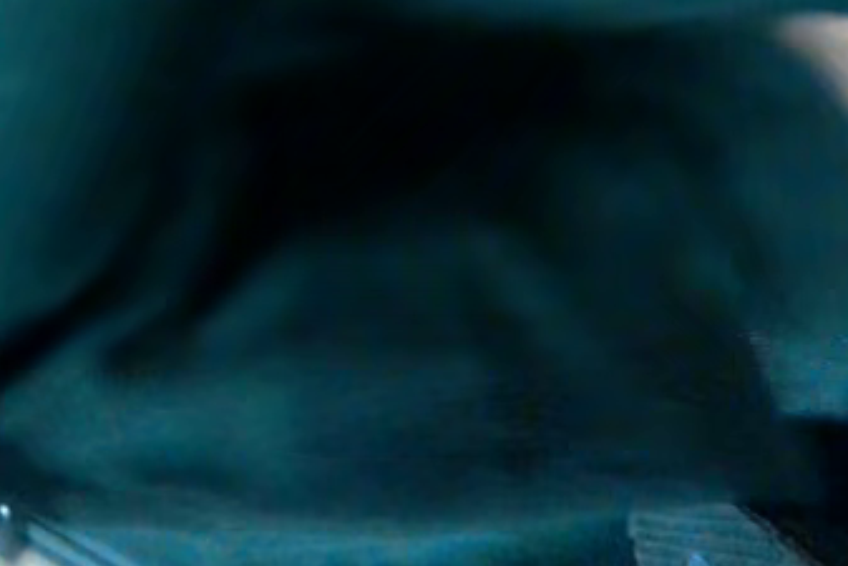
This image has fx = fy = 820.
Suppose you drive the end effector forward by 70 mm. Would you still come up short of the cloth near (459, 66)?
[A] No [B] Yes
[A]
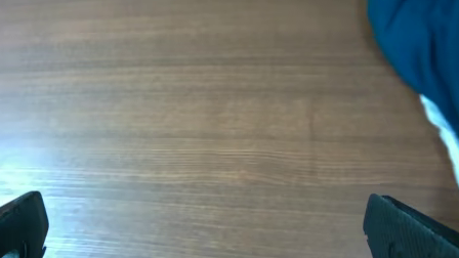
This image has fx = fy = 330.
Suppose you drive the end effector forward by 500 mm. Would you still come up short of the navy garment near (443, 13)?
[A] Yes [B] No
[B]
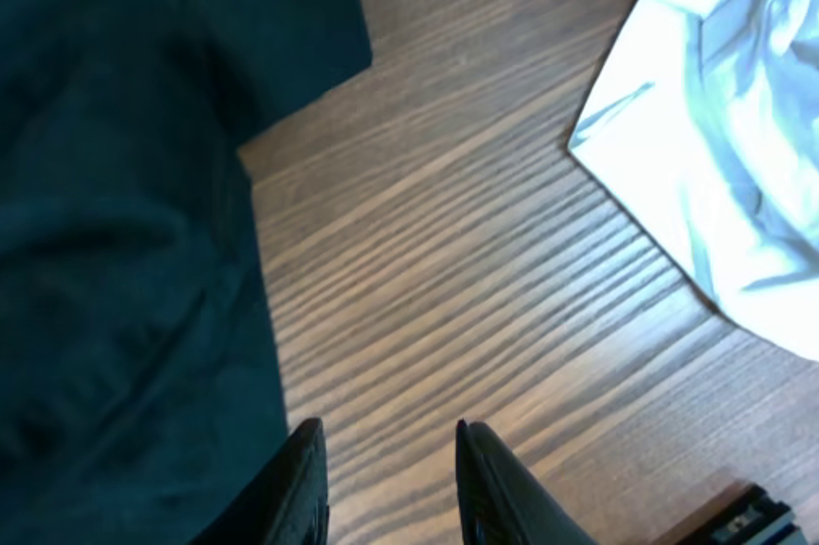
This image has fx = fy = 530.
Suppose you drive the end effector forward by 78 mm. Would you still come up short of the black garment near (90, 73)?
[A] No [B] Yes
[B]
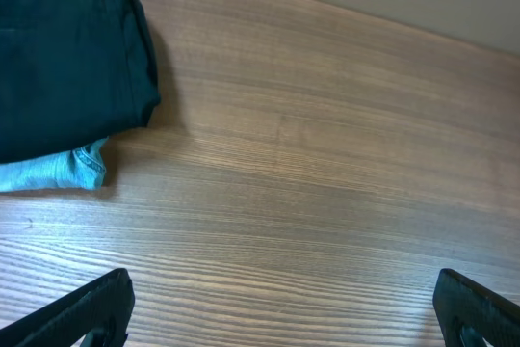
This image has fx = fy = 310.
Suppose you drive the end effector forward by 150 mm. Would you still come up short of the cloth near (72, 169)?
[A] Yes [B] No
[A]
